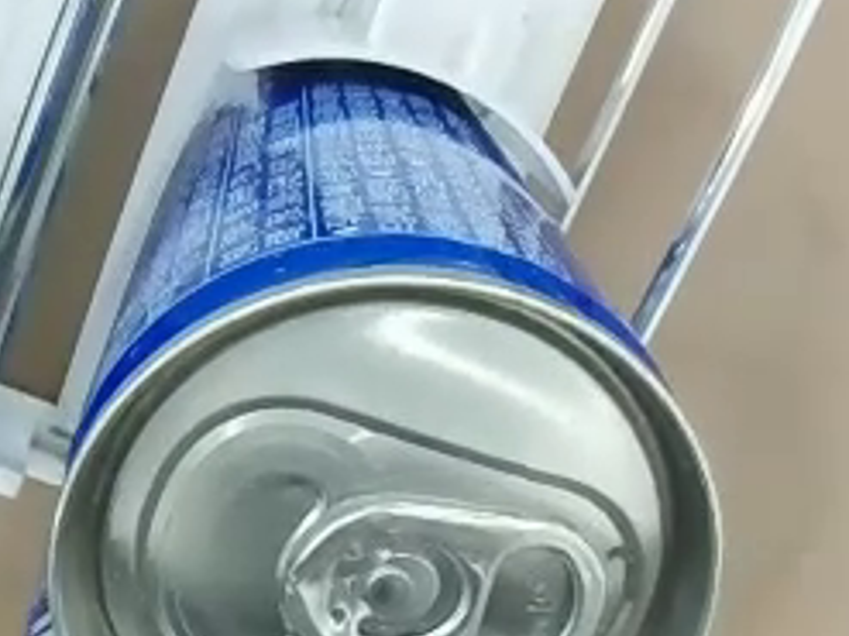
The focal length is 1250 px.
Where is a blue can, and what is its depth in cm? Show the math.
Position in the image: (390, 544)
Edge pixels: (101, 379), (718, 571)
Size in pixels = √((718 − 101)² + (571 − 379)²) = 646 px
Physical size ≈ 5.0 cm
Depth = focal length × physical size / size in pixels = 1250 × 5.0 / 646 = 9.7 cm
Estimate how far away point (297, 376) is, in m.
0.088
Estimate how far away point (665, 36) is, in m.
0.212
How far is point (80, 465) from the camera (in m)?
0.089
